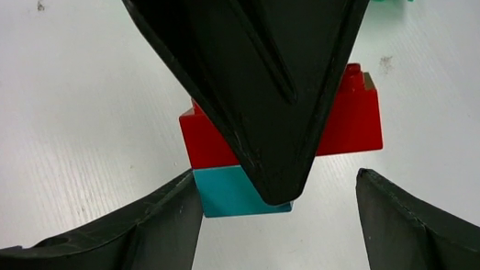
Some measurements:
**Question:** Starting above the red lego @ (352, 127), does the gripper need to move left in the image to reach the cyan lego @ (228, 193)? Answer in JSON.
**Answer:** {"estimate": "yes"}

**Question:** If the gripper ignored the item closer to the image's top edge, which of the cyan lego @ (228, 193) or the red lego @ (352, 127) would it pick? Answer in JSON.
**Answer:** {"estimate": "the cyan lego"}

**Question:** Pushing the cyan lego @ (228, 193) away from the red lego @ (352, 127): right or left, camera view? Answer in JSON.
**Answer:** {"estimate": "left"}

